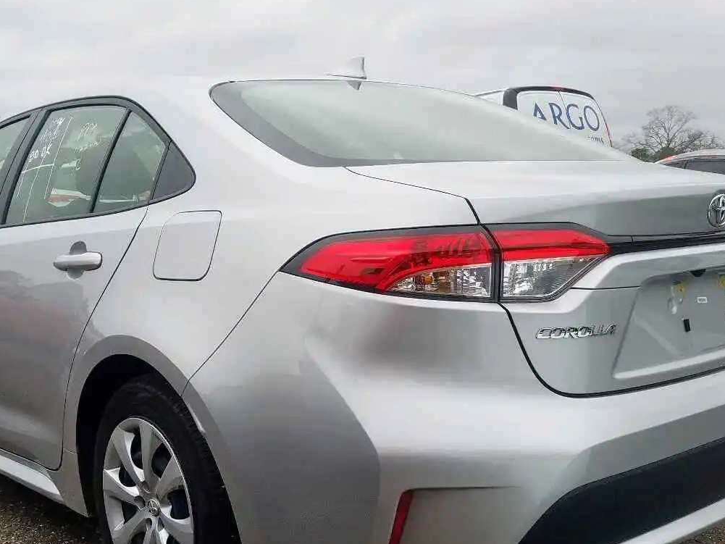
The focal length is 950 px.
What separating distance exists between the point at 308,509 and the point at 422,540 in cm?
25

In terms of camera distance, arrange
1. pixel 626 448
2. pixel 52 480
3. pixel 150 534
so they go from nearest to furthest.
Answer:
1. pixel 626 448
2. pixel 150 534
3. pixel 52 480

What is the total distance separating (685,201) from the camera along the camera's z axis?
2.21m

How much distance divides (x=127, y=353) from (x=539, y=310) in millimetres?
1053

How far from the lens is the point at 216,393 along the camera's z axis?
6.91 feet

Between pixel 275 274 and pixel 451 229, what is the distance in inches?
15.8

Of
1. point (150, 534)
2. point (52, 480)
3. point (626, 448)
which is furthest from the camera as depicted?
point (52, 480)

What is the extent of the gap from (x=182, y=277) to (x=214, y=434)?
1.34ft

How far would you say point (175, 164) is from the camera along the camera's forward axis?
8.31 feet

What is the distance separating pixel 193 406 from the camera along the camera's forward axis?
7.09 ft

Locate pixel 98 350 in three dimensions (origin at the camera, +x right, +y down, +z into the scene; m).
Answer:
(-0.70, 0.21, 2.49)

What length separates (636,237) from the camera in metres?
2.09

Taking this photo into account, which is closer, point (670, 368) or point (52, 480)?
point (670, 368)

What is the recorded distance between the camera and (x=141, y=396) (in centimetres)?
235

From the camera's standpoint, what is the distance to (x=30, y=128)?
331 cm

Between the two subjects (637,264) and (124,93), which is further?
(124,93)

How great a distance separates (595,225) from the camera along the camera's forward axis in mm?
2030

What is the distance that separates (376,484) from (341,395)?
0.63 feet

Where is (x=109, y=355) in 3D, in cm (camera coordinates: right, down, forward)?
(-66, 22, 245)

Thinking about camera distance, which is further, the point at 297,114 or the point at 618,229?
the point at 297,114

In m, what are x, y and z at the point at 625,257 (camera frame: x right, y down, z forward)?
(0.56, -0.03, 2.05)

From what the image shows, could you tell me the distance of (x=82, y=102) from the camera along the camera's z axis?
3.08 metres

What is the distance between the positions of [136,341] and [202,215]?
35 cm
